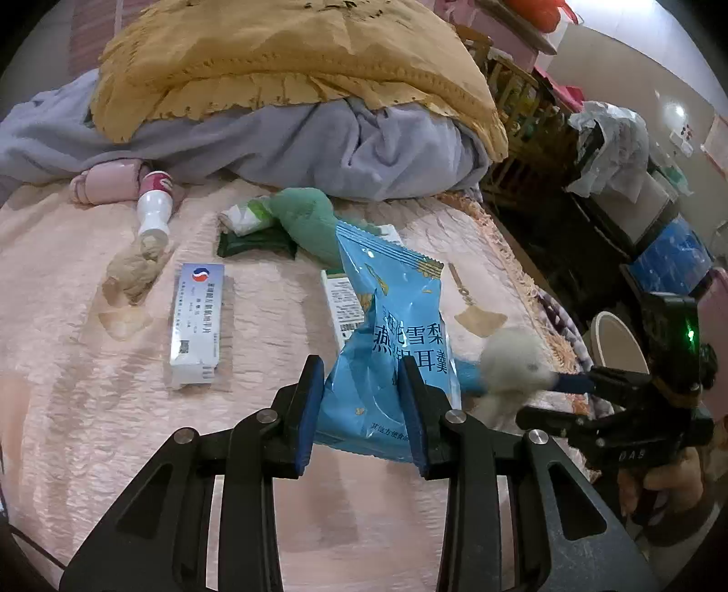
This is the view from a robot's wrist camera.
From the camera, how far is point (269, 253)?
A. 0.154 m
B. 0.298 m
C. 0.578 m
B. 0.298 m
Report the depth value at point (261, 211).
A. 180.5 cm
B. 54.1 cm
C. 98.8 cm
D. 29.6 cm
D. 29.6 cm
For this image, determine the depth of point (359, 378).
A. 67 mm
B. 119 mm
B. 119 mm
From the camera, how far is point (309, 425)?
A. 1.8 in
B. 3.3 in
B. 3.3 in
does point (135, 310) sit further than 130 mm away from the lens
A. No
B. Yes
B. Yes
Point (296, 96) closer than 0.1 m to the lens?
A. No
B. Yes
A. No
